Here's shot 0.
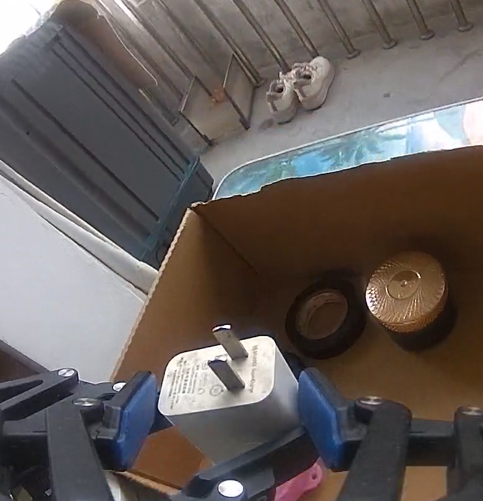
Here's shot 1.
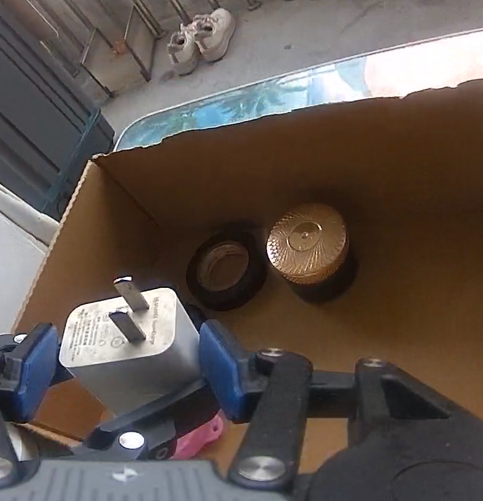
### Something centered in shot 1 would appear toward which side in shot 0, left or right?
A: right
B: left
A

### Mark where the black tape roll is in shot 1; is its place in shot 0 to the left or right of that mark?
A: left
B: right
B

